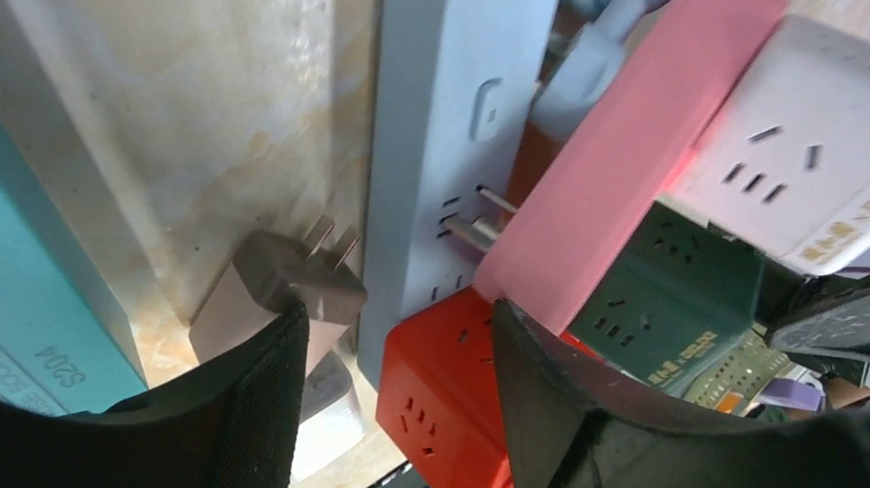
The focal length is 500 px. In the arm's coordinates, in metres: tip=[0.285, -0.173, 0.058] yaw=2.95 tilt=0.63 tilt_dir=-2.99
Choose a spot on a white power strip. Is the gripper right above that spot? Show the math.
White power strip: pixel (783, 176)
Going straight down, the gripper lands at: (344, 250)
Gap right in the image: about 0.101 m
Gap up in the image: about 0.036 m
Image right, in the arm's axes = (cos(yaw), sin(yaw)) = (cos(2.95), sin(2.95)) = (-0.982, 0.190)
Image up, in the arm's axes = (-sin(yaw), cos(yaw)) = (-0.190, -0.982)
Move = gap right * image right + gap up * image up = 0.101 * (-0.982, 0.190) + 0.036 * (-0.190, -0.982) = (-0.106, -0.016) m
New position = tip + move = (0.285, -0.173) + (-0.106, -0.016) = (0.179, -0.189) m
Length of the move = sqrt((-0.106)^2 + (-0.016)^2) = 0.107 m
Lined up (within 0.02 m)? 0.107 >= 0.02, so no
